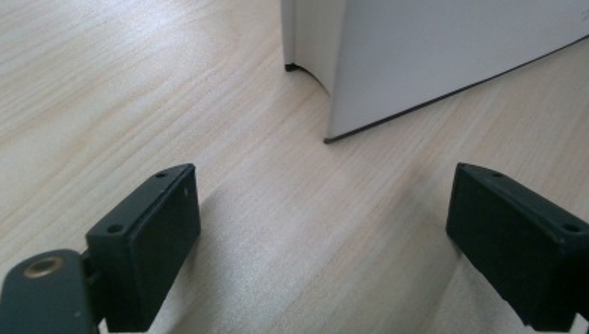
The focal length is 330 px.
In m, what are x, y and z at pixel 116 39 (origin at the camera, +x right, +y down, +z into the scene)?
(-0.083, -0.059, 0.148)

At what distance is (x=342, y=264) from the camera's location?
0.10 meters

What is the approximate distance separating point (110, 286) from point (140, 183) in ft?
0.20

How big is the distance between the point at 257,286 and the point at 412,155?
0.233 feet

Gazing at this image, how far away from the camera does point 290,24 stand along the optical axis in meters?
0.12

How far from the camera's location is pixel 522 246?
0.209 feet

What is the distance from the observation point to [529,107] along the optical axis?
0.13 metres

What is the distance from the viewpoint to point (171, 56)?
14.4cm

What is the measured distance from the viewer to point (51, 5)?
15.7 centimetres

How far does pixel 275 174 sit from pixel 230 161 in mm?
17

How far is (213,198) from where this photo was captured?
112 millimetres

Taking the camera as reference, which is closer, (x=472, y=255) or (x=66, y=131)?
(x=472, y=255)

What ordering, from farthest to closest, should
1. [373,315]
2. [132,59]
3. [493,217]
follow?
[132,59], [373,315], [493,217]

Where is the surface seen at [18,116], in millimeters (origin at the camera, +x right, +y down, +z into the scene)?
(-109, -20, 127)

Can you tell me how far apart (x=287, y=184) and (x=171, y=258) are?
50 millimetres

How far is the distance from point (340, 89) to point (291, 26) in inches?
1.50

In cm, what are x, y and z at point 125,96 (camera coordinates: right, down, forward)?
(-7.0, -2.9, 13.3)

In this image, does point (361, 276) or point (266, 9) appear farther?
point (266, 9)

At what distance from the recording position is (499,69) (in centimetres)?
13.7

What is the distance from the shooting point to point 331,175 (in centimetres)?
11.6

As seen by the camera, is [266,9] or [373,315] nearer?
[373,315]

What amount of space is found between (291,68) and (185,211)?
0.08 metres

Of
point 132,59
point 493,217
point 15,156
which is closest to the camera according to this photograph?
point 493,217
